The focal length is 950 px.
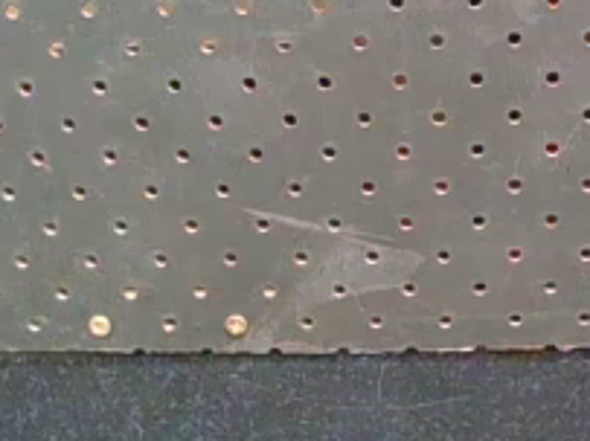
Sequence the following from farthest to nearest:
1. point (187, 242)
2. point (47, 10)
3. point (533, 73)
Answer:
point (187, 242) → point (47, 10) → point (533, 73)

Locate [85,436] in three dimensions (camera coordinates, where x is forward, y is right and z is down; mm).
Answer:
(342, -70, 75)

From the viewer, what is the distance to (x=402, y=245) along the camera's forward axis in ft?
1.121

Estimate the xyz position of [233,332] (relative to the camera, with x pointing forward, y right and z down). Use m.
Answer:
(0.366, -0.021, 0.042)

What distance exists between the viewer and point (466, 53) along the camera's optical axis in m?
0.314

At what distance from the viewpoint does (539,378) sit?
335 millimetres

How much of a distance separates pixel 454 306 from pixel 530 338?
0.031m

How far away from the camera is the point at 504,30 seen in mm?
309

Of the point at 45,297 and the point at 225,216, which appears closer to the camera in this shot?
the point at 225,216

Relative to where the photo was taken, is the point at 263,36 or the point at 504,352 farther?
the point at 504,352

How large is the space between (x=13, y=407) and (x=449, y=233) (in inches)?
6.67

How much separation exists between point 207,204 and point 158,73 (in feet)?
0.162

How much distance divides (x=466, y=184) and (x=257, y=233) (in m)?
0.078

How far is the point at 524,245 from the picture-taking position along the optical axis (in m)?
0.334

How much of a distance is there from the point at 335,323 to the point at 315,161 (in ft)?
0.209

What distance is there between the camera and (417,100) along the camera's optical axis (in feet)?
1.058

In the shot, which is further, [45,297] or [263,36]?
[45,297]

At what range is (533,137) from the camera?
1.048 feet

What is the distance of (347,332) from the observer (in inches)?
14.10

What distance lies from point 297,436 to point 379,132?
10.9 centimetres

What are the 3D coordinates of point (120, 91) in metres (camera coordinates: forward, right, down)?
(0.341, -0.058, -0.045)

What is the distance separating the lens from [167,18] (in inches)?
12.94

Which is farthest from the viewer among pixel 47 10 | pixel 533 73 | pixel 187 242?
pixel 187 242
